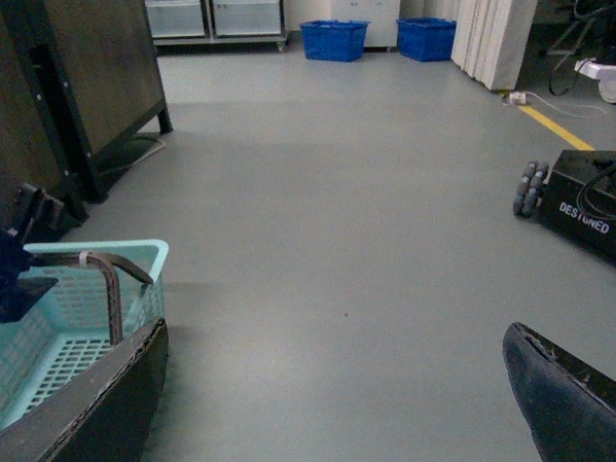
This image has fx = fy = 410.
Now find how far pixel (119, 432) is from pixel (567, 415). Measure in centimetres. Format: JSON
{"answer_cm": 8.6}
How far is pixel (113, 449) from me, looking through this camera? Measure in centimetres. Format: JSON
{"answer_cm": 7.4}
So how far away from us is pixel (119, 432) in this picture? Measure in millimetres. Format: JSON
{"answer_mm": 76}
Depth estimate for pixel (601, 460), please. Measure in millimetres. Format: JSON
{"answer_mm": 71}
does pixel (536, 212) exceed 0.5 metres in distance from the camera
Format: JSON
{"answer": true}
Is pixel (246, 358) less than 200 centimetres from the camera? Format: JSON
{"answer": true}
